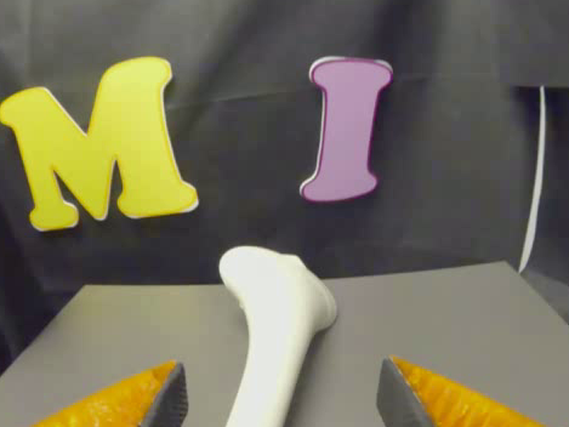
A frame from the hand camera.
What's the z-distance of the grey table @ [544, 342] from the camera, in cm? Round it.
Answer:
Maybe 24 cm.
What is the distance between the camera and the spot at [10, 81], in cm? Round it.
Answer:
58 cm or so.
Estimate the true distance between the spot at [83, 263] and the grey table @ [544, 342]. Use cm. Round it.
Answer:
~80 cm
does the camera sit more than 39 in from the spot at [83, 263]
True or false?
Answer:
false
